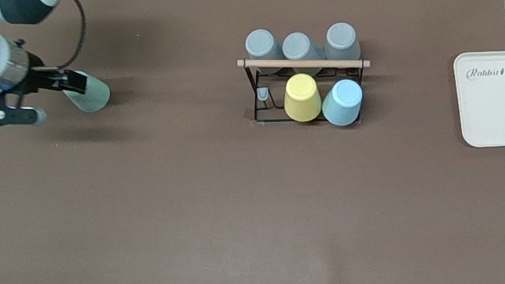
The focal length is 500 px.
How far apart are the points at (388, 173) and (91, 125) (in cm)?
65.9
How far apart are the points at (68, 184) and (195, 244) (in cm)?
30.6
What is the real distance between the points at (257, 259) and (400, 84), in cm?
48.5
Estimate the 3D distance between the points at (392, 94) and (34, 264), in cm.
82.2
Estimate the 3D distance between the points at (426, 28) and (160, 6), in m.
0.635
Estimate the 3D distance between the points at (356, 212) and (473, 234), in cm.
24.4
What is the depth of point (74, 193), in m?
1.056
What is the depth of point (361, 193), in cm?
105.4
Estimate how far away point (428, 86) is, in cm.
113.4
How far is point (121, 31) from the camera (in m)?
1.182
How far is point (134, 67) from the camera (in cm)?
115.0
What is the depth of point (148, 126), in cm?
110.3
